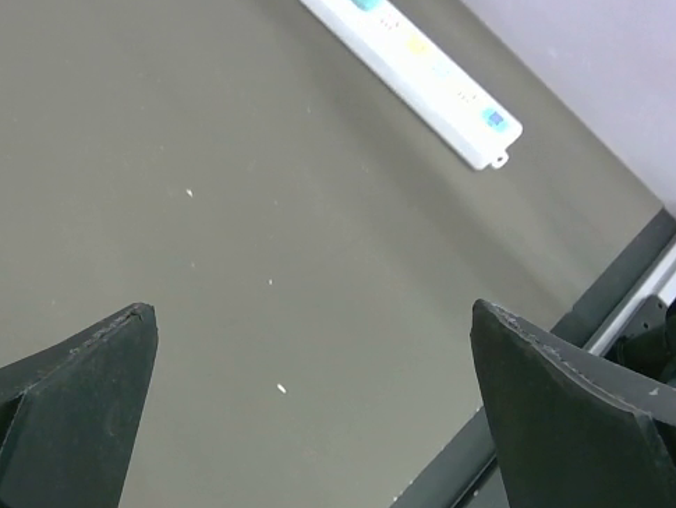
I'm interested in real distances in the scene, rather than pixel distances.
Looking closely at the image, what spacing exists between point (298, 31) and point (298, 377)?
1.312 feet

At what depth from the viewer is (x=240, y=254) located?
1.519 ft

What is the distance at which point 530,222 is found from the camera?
609mm

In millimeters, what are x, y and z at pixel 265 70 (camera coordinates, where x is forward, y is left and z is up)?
(572, 77, 195)

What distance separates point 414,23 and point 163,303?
50.2 centimetres

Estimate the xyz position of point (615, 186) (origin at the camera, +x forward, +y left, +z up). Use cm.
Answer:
(69.6, -34.7, 8.5)

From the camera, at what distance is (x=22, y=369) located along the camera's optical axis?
9.5 centimetres

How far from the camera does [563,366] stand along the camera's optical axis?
3.83 inches

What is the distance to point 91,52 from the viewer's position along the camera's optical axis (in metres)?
0.50

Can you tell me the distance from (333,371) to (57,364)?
0.36 metres

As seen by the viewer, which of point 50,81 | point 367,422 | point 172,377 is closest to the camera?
point 172,377

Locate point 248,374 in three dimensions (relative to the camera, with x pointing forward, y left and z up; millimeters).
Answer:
(418, 69, -93)

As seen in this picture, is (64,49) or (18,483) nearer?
(18,483)

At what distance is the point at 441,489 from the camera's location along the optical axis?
439 millimetres

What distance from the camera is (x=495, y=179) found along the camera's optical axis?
0.62 metres

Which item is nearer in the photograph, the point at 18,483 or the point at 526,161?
the point at 18,483

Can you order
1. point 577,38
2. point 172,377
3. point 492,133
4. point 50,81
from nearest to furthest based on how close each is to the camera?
1. point 172,377
2. point 50,81
3. point 492,133
4. point 577,38

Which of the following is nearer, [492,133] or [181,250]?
[181,250]

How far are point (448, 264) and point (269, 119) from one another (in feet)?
0.75

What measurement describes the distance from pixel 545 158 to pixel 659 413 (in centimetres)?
64.7

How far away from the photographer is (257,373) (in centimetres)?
42.1

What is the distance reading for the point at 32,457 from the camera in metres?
0.08

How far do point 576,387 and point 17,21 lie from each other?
1.894 ft
